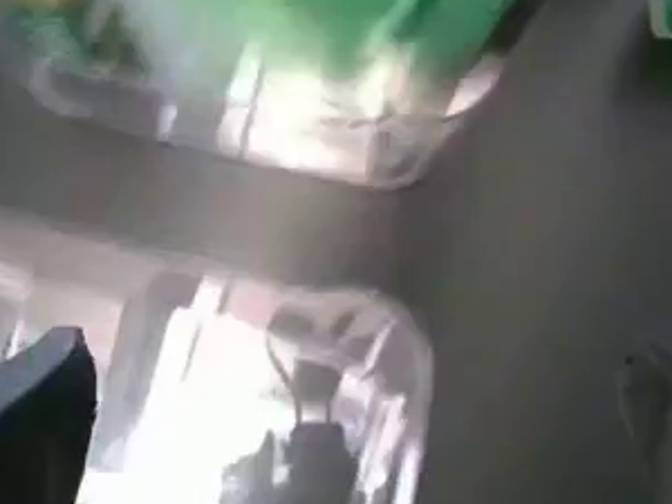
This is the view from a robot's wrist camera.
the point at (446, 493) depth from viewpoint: 14 inches.
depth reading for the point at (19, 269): 14 inches.
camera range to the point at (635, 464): 14 inches.
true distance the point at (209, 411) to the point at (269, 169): 5 inches.
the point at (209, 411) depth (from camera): 14 inches.
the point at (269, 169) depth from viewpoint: 15 inches.
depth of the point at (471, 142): 16 inches.
